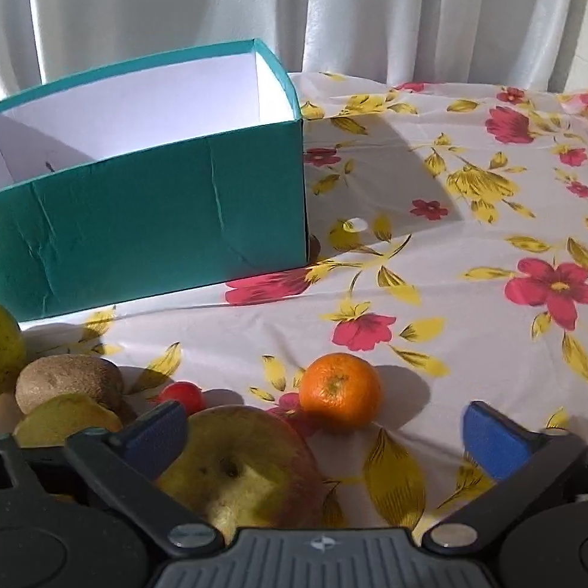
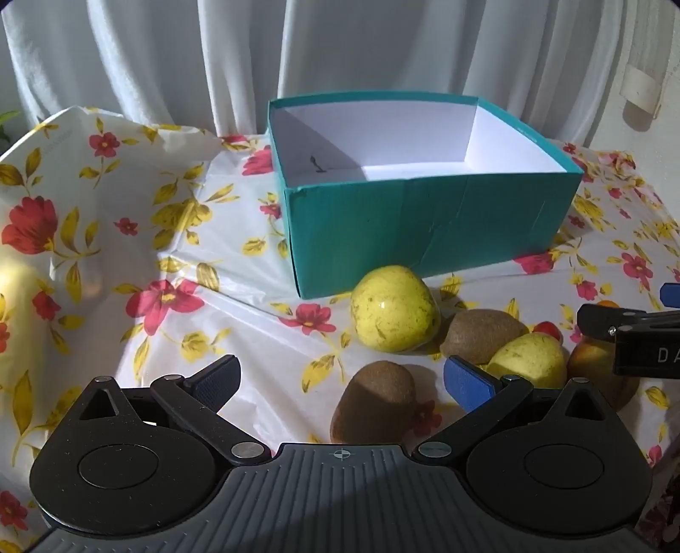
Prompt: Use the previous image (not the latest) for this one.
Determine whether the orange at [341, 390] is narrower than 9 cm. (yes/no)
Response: Yes

